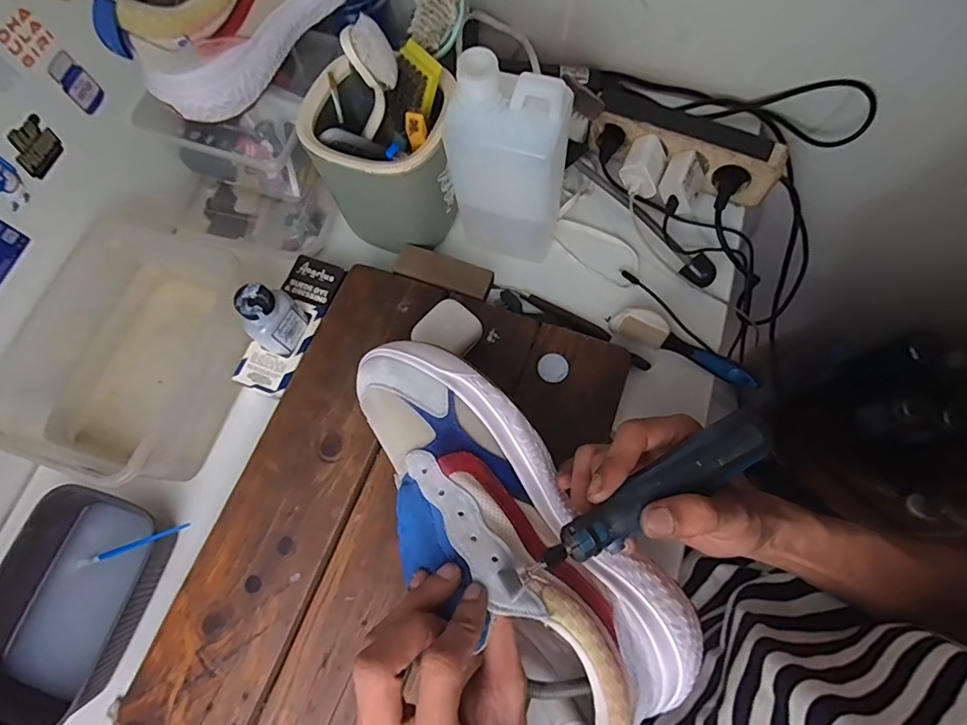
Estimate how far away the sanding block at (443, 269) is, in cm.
48.7
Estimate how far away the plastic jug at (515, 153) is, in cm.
44.1
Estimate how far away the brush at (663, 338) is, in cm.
48.2
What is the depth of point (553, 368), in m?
0.45
